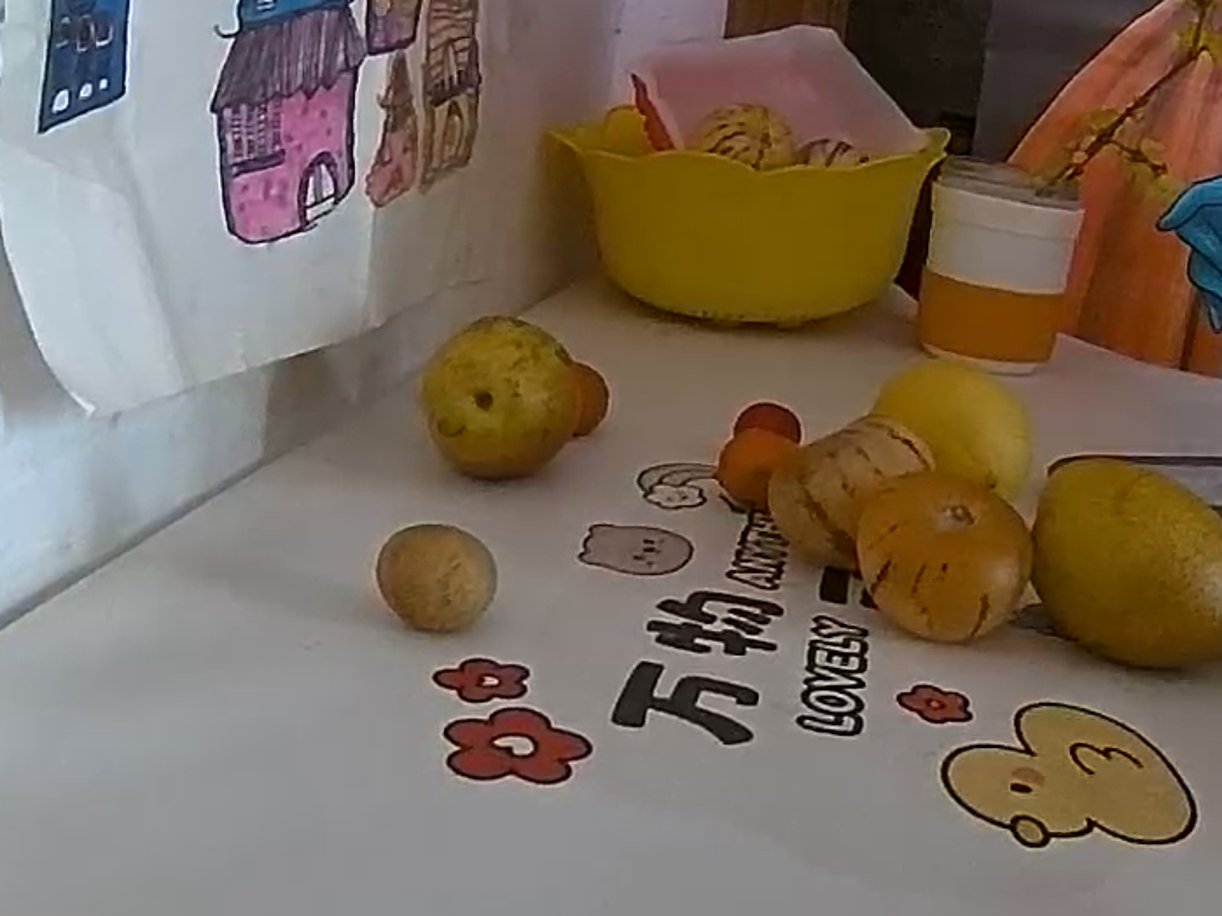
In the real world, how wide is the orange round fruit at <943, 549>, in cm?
4.7 cm.

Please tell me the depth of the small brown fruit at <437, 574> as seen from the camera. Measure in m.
0.310 m.

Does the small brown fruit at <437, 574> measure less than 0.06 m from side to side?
Yes.

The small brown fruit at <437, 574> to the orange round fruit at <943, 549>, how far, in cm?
12.9 cm.

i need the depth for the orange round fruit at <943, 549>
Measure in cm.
33.2 cm.

